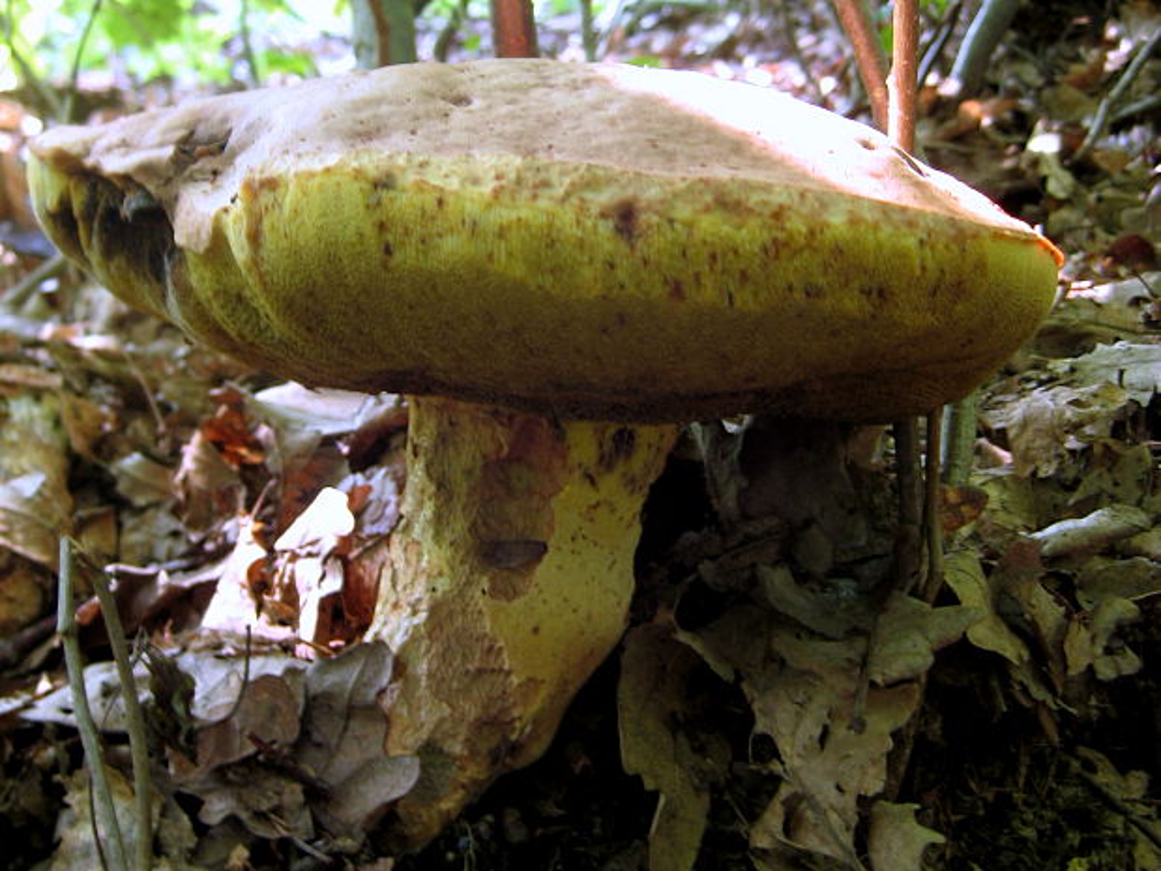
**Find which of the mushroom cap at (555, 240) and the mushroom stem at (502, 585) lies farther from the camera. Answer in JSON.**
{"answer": "mushroom stem"}

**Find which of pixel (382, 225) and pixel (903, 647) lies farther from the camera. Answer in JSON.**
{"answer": "pixel (903, 647)"}

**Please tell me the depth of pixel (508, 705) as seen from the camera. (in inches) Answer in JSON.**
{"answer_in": 11}

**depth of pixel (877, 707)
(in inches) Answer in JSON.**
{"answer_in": 10}

